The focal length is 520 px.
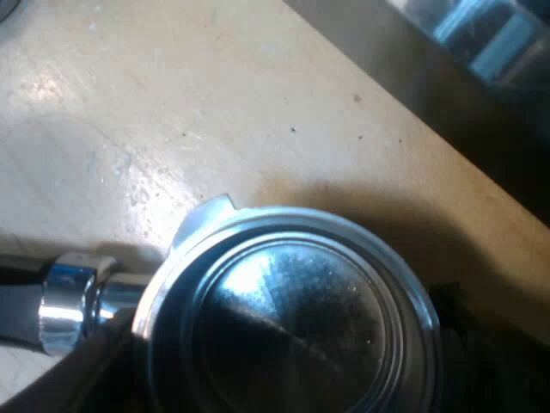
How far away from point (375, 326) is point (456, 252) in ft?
0.099

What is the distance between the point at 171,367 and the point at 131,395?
0.012 meters

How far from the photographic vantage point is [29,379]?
153 millimetres

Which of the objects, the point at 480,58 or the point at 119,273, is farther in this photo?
the point at 119,273

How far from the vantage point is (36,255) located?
15.0 cm

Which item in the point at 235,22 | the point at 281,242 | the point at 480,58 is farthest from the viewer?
the point at 235,22

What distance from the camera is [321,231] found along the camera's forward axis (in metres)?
0.108

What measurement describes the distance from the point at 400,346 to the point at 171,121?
3.20 inches

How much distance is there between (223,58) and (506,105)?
0.252ft

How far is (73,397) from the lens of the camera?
0.250ft

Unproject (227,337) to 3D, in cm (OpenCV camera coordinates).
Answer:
(-1.3, 2.8, 12.1)

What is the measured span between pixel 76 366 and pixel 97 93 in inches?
3.30

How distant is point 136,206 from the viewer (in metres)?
0.144

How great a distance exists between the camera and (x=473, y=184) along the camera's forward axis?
13.0 cm

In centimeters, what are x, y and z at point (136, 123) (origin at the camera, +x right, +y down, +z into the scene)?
(-4.0, -2.5, 14.2)

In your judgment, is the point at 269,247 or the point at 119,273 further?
the point at 119,273

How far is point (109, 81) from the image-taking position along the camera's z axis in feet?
0.468

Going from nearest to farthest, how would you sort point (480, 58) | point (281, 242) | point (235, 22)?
point (480, 58)
point (281, 242)
point (235, 22)

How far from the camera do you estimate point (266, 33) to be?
13.5 centimetres

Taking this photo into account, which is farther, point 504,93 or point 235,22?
point 235,22

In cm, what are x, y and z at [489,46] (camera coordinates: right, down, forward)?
(3.1, -2.5, 7.9)

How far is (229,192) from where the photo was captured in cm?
14.0

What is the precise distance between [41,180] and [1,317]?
41 millimetres
